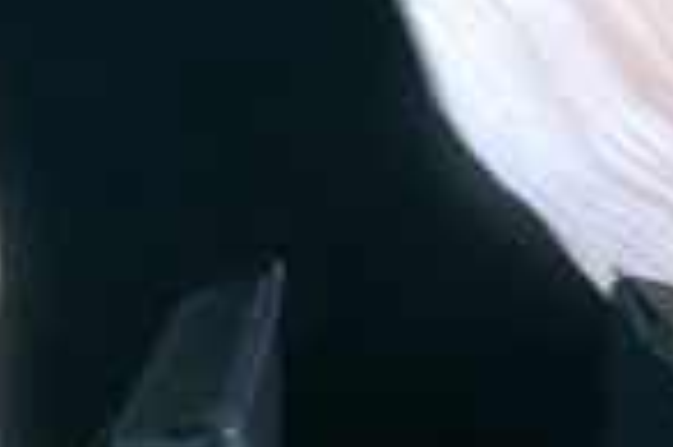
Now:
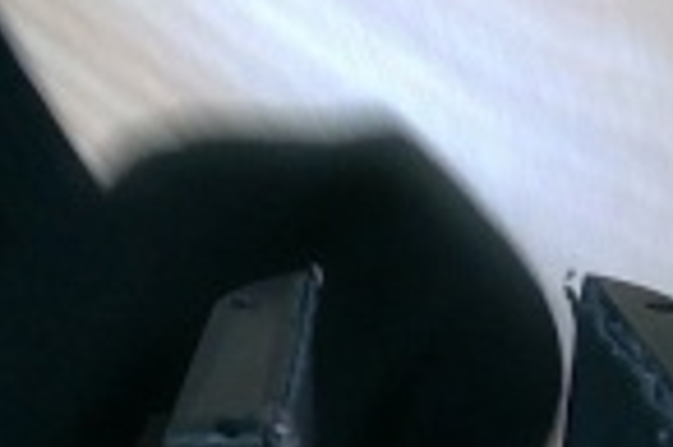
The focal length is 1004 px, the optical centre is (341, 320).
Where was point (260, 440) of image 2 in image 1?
on the gripper
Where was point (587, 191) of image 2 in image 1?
out of view
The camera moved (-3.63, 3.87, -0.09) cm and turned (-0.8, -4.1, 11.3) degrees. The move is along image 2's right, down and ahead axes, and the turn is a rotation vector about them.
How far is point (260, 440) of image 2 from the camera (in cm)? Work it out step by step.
In image 1: it moves with the camera, so can't triangulate
Depth by eye ≈ 7.7 cm
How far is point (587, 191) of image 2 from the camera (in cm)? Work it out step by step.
In image 1: out of view, so can't triangulate
Depth by eye ≈ 15.2 cm
